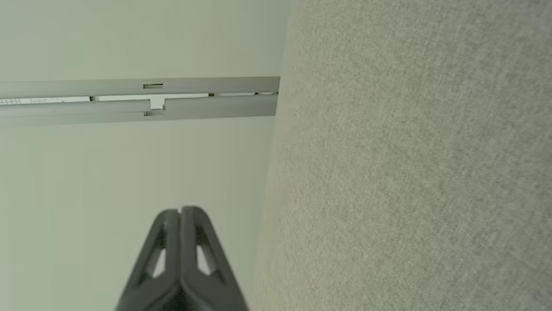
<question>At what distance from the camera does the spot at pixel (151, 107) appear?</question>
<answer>71.3 centimeters</answer>
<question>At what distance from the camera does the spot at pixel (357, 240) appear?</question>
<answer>27.9 centimeters</answer>
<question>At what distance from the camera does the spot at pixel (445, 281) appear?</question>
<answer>20.9 centimeters</answer>
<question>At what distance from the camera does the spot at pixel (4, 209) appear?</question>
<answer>70.8 centimeters</answer>
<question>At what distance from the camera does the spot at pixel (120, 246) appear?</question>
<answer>82.4 centimeters</answer>
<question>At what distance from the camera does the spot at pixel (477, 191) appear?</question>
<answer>19.3 centimeters</answer>
